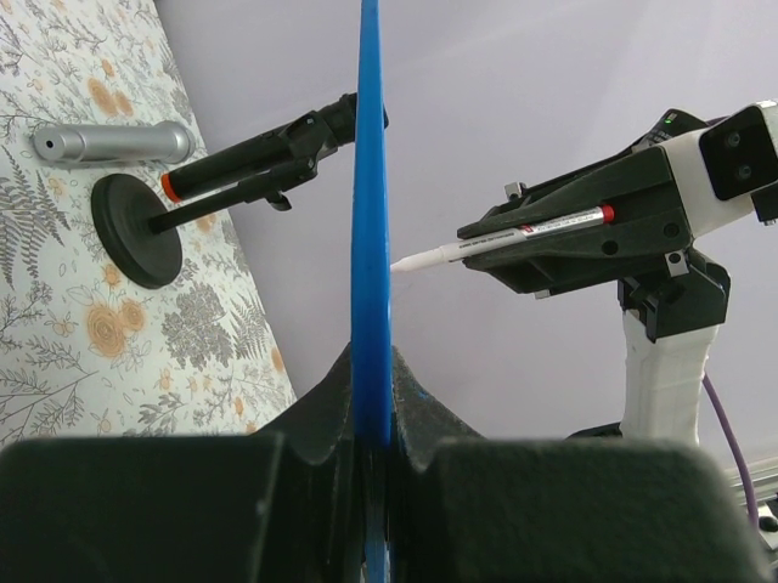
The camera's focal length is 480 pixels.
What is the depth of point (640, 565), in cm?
2.9
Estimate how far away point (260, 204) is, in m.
0.777
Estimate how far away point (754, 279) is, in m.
0.765
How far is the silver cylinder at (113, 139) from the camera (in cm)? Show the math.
Physical size: about 3.3 cm
Edge pixels: (113, 125), (113, 160)
Size in pixels = 160 - 125 = 35 px
Distance = focal length * physical size / size in pixels = 480 * 3.3 / 35 = 45.3 cm
